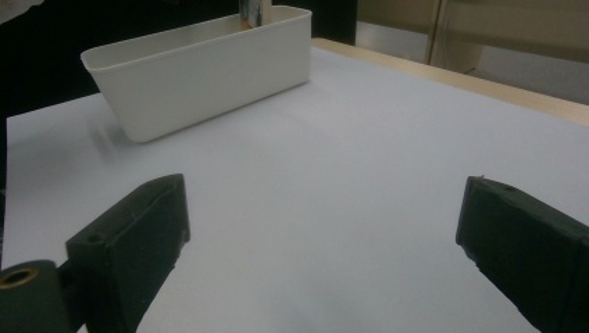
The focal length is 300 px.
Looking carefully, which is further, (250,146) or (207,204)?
(250,146)

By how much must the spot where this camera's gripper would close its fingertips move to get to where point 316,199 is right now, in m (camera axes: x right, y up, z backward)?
(0.010, -0.022, -0.150)

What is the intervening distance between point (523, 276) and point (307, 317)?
0.455 ft

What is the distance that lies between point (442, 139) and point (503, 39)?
1.515 metres

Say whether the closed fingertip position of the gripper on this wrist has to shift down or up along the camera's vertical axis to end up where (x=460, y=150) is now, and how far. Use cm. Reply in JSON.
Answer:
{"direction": "up", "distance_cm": 2.2}

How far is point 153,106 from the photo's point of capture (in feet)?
1.100

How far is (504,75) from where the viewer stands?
198.2 centimetres

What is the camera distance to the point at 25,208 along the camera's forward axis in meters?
0.284

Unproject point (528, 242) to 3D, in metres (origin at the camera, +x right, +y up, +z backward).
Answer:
(0.053, -0.017, -0.068)

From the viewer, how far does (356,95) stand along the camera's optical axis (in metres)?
0.408

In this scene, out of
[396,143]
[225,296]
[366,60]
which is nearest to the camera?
[225,296]

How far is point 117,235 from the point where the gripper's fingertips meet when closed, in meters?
0.069

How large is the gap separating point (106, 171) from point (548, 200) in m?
0.410

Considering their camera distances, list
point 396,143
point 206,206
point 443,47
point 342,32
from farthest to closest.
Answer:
point 443,47, point 342,32, point 396,143, point 206,206

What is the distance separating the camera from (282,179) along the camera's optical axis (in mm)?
286

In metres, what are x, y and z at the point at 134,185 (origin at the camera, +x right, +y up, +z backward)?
(-0.158, -0.019, -0.298)

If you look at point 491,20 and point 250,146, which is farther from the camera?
point 491,20

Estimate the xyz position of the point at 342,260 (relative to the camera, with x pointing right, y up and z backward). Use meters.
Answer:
(0.034, -0.066, -0.213)

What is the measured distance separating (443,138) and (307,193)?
0.525 ft

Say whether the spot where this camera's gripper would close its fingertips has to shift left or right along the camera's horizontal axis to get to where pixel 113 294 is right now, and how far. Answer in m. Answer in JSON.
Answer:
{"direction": "left", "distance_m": 0.045}

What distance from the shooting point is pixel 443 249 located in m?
0.212

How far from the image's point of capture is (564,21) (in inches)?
48.53

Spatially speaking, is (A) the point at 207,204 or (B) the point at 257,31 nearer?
(A) the point at 207,204

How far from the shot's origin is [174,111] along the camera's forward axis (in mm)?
352

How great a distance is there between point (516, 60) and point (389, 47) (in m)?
0.888

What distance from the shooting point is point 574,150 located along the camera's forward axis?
279 mm

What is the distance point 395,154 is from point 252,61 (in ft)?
0.685
